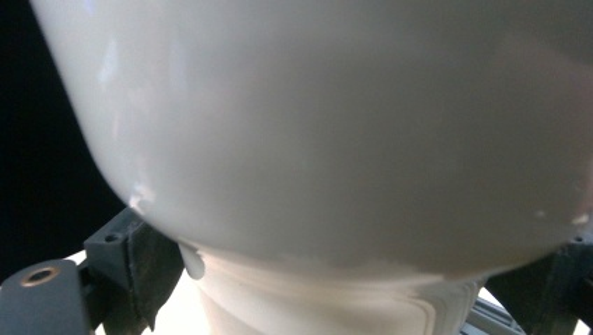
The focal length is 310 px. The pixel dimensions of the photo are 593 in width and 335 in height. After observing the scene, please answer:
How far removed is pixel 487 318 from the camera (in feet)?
0.734

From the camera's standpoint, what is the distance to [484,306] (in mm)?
232
